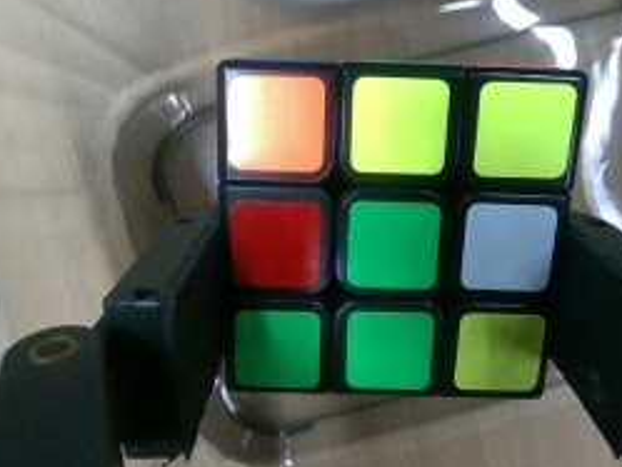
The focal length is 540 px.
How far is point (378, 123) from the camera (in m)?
0.090
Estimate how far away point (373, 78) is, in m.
0.088
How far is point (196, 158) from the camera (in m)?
0.160
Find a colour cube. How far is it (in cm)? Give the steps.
Pixel: (398, 163)
Edges: (224, 224), (561, 232)
Span in pixels = sqrt((561 - 224)**2 + (232 - 224)**2) = 337 px
Physical span ~ 5.8 cm
Depth = focal length * physical span / span in pixels = 540 * 5.8 / 337 = 9.3 cm
